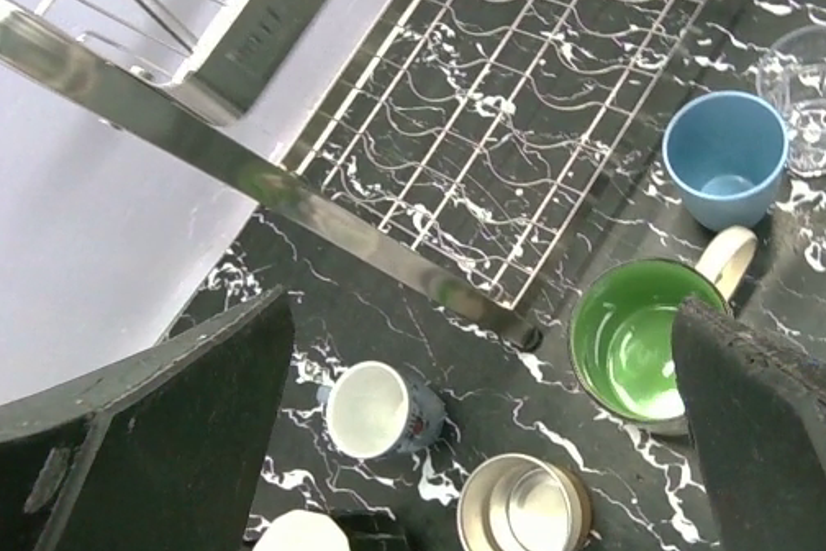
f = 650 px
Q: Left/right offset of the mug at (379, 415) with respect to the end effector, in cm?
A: left: 7.7 cm
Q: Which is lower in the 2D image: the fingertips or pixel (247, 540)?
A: pixel (247, 540)
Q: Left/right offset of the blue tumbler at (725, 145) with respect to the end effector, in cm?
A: right: 17.6 cm
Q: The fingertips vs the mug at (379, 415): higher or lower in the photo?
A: higher
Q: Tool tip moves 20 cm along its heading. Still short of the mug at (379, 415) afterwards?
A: no
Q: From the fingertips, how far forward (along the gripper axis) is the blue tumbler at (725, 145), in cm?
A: about 27.4 cm
